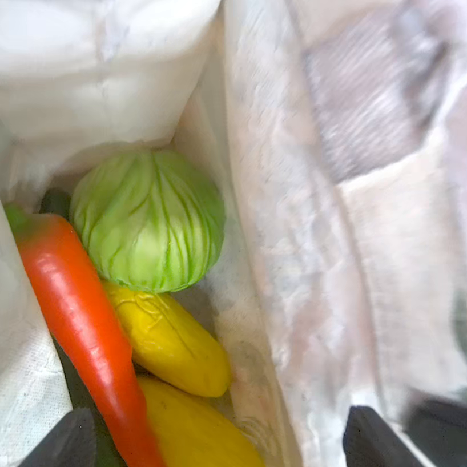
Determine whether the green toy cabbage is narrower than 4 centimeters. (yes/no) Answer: no
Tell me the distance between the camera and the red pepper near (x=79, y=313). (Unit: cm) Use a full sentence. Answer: The camera is separated from the red pepper near (x=79, y=313) by 21 centimeters.
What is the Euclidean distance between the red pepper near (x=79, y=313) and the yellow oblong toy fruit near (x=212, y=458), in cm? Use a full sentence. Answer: The 3D distance between the red pepper near (x=79, y=313) and the yellow oblong toy fruit near (x=212, y=458) comes to 13 centimeters.
